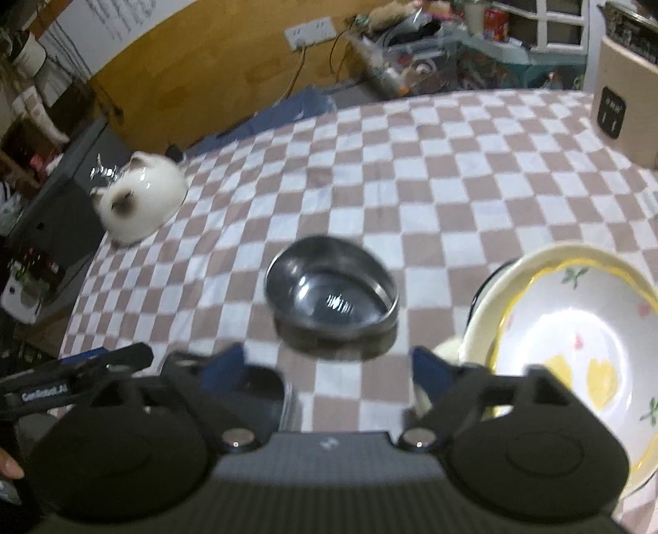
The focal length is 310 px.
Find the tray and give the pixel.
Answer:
[263, 394]

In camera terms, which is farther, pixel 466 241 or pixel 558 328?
pixel 466 241

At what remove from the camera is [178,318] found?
327 mm

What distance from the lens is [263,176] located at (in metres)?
0.415

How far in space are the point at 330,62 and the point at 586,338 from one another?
1.138m

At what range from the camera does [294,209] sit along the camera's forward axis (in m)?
0.357

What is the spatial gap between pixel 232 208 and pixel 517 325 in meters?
0.368

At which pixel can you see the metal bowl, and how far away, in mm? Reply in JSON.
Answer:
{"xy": [333, 296], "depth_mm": 275}

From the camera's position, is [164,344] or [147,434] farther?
[164,344]

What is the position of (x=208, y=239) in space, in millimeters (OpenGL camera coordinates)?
(-160, 55, -380)

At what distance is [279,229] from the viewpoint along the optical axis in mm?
347

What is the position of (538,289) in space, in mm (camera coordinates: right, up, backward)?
(135, -6, -163)

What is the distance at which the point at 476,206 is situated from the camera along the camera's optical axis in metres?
0.278

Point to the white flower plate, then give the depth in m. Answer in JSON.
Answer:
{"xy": [567, 353], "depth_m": 0.159}

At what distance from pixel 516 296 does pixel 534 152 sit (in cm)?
25.3

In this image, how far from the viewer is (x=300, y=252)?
271 mm

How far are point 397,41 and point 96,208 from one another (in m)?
0.870

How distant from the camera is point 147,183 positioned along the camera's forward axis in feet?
1.316

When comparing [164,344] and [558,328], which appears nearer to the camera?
[558,328]

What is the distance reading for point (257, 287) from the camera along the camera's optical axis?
0.313 m
